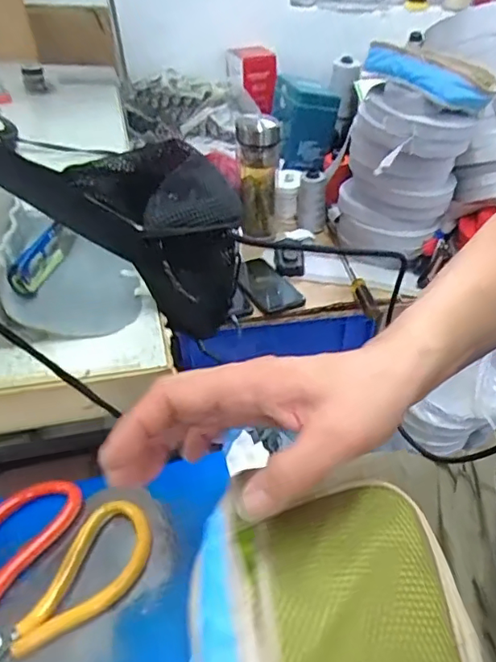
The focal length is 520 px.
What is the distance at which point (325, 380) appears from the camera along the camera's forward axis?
0.26 metres

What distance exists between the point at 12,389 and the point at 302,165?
0.89 m

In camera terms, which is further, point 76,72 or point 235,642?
point 76,72

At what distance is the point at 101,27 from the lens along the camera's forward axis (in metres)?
1.33

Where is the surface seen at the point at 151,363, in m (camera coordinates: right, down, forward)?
(-0.066, 0.026, 0.390)

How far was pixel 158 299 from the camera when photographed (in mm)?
446

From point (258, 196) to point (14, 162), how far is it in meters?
0.72

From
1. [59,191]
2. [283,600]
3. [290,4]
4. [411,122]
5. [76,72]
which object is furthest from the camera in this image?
[290,4]

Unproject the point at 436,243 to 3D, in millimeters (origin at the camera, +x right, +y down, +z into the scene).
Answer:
(348, -157, 947)

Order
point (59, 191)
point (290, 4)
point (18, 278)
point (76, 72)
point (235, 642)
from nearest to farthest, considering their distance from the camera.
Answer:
point (235, 642)
point (59, 191)
point (18, 278)
point (76, 72)
point (290, 4)

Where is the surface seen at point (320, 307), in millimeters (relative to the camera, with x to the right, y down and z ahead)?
(124, -36, 866)

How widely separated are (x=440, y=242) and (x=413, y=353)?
0.72 m

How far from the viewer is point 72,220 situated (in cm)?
38.3

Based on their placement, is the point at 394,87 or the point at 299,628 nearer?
the point at 299,628

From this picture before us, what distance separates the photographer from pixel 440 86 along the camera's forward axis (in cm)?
81.5

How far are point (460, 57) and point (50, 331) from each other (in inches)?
33.97

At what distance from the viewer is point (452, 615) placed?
0.25 metres

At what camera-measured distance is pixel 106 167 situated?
552 millimetres

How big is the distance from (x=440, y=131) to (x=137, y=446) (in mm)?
764

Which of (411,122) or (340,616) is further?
(411,122)

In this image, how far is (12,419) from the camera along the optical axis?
38.8 cm

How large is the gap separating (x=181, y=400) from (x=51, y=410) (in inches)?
6.53

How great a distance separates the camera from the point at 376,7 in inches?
57.15
